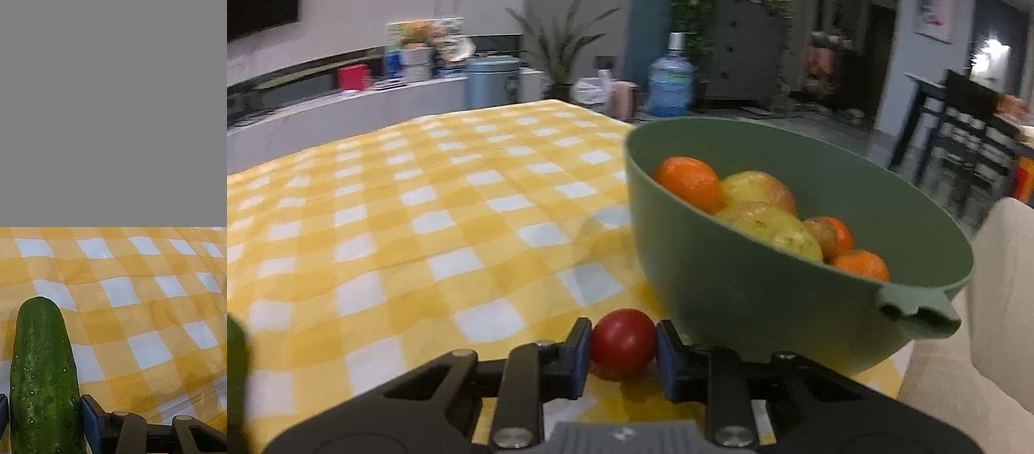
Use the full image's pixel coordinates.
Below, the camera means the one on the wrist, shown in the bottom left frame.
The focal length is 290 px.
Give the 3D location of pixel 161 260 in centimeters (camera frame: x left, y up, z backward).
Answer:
(-5.4, 8.3, -29.8)

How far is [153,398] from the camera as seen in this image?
205 millimetres

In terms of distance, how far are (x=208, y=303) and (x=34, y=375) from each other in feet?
0.71

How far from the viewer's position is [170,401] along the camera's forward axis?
0.686ft

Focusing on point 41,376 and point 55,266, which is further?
point 55,266

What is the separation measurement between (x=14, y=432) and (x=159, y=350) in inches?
5.48

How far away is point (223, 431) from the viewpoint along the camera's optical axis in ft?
0.71

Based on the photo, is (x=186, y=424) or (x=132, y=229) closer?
(x=186, y=424)

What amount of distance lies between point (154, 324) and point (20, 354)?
0.13 metres

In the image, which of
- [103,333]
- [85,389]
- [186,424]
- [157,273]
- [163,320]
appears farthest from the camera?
[157,273]

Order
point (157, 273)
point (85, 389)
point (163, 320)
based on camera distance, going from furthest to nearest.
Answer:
point (157, 273), point (163, 320), point (85, 389)

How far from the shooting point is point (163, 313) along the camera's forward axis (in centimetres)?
25.4

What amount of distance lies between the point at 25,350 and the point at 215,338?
19.0 centimetres

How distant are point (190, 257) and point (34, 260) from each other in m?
0.19

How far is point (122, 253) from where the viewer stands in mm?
279

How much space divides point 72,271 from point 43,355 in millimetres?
121

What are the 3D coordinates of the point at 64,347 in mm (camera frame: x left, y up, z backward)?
(26, -4, -152)

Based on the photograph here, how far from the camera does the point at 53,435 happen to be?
0.12 m

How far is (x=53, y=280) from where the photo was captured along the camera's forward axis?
0.22 m

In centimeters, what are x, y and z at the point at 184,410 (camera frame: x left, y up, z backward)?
(-5.6, -5.2, -21.0)

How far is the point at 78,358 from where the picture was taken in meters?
0.20

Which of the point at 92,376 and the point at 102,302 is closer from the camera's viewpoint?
the point at 92,376

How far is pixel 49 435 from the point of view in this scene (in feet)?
0.39
